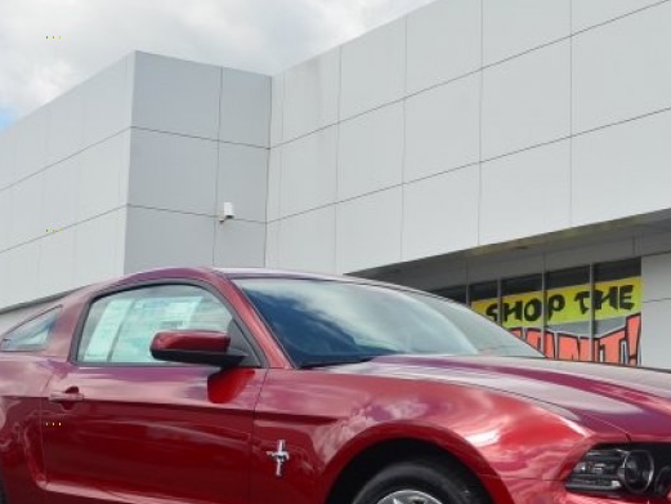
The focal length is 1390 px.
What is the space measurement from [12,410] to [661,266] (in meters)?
13.7

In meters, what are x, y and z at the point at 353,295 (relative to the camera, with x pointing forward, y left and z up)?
(5.78, -0.08, -0.18)

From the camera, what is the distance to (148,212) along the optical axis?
25.4 m

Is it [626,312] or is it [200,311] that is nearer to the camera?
[200,311]

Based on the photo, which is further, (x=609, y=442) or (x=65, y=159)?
(x=65, y=159)

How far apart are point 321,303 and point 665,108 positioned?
1213cm

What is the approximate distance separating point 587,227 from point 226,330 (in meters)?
13.5

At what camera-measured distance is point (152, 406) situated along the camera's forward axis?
541 cm

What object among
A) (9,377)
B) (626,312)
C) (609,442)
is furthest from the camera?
(626,312)

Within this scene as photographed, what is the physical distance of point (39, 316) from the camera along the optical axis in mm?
6721

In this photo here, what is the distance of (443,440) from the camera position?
14.1 ft

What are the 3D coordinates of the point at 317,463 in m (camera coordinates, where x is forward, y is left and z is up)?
(4.69, 0.06, -0.71)

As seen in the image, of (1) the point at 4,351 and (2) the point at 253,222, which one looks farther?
(2) the point at 253,222

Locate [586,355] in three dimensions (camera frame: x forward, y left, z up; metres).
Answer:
(20.28, -3.69, -1.52)

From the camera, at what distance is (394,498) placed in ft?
14.5

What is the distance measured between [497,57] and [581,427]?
16.3 metres

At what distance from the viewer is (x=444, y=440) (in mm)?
4299

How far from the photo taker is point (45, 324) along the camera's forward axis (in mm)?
6526

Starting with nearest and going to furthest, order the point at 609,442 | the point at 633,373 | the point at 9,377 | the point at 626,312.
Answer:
the point at 609,442, the point at 633,373, the point at 9,377, the point at 626,312

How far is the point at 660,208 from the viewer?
16.9 m

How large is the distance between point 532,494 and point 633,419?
1.23ft

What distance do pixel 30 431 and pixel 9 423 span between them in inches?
7.1

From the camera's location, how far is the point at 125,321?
6037 mm
